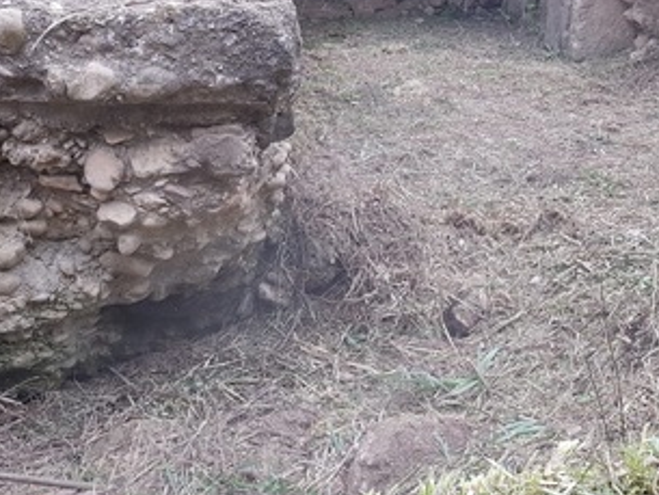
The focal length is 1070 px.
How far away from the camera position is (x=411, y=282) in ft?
15.6

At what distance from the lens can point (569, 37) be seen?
7.58 m

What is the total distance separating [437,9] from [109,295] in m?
5.77

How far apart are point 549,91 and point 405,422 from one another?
12.0 feet

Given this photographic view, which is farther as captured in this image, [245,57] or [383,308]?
[383,308]

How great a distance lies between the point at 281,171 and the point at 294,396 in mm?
937

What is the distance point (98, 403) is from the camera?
4.35m

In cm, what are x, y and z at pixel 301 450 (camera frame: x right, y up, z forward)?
(-10, -74, 396)

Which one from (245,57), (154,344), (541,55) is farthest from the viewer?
(541,55)

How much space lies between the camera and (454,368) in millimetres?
4267

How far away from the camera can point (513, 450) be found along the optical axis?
11.8 ft

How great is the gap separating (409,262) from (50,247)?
63.1 inches

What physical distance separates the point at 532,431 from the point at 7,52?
2.25 meters

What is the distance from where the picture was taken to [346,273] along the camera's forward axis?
487 centimetres

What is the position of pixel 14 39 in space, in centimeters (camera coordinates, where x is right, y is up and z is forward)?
(-111, 73, 370)

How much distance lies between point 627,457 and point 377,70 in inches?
199

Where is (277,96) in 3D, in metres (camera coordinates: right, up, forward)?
(-0.19, 0.56, 3.91)

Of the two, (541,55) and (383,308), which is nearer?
(383,308)

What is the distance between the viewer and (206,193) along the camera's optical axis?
398 cm

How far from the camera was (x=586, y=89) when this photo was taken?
6.92 m

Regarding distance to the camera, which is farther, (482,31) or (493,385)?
(482,31)

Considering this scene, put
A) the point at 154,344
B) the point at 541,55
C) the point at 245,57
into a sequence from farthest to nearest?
1. the point at 541,55
2. the point at 154,344
3. the point at 245,57

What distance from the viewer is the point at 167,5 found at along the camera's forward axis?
12.2 ft
